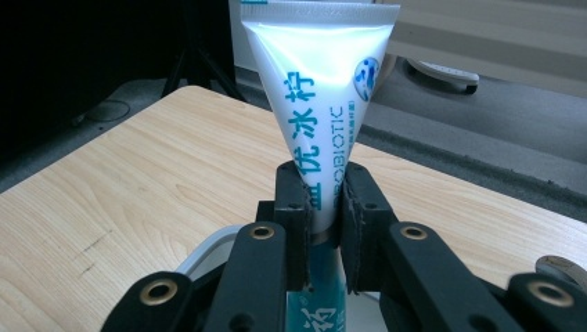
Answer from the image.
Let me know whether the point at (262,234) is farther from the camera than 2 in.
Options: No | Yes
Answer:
Yes
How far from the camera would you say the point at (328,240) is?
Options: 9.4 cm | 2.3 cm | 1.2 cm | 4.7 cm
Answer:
9.4 cm
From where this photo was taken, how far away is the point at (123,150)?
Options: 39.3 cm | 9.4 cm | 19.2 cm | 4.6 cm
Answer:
39.3 cm
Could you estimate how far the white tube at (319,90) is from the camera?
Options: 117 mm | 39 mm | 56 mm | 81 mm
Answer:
81 mm
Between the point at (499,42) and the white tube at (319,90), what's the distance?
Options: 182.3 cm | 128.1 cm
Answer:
128.1 cm
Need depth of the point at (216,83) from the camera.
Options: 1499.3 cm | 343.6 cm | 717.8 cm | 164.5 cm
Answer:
164.5 cm
